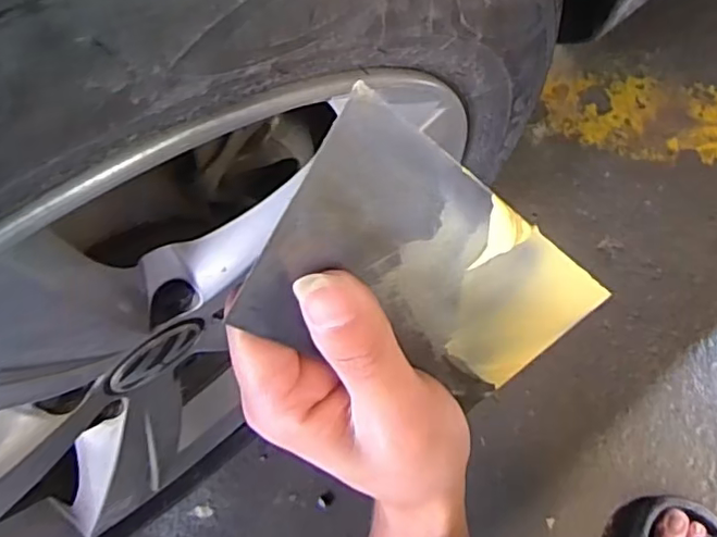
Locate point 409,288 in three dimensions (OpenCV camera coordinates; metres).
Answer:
(0.016, 0.006, 0.196)

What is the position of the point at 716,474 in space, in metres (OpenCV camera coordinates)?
(0.388, 0.223, 0.679)

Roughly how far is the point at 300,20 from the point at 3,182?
83mm

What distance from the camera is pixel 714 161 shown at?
740mm

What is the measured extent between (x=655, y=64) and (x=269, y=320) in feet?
2.488

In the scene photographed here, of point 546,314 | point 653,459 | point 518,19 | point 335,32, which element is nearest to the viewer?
point 335,32

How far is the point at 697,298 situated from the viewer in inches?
28.02

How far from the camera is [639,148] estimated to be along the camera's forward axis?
2.459 feet

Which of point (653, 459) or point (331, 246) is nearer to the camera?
point (331, 246)

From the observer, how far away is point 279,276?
17.7cm

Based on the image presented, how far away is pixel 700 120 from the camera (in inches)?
29.56

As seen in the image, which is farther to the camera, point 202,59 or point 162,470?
point 162,470

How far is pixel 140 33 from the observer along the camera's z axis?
143mm

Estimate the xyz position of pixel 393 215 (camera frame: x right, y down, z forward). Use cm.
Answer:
(1.0, -1.5, 17.4)

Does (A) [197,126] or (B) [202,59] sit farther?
(A) [197,126]

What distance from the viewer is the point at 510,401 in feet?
2.311

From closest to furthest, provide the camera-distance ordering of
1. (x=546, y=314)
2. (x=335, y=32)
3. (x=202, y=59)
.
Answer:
1. (x=202, y=59)
2. (x=335, y=32)
3. (x=546, y=314)

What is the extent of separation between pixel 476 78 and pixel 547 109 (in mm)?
483

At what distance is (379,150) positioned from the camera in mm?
158

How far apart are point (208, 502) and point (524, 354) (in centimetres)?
56.2

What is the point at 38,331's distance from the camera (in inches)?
9.64

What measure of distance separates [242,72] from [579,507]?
0.648 metres

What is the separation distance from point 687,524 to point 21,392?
2.029ft
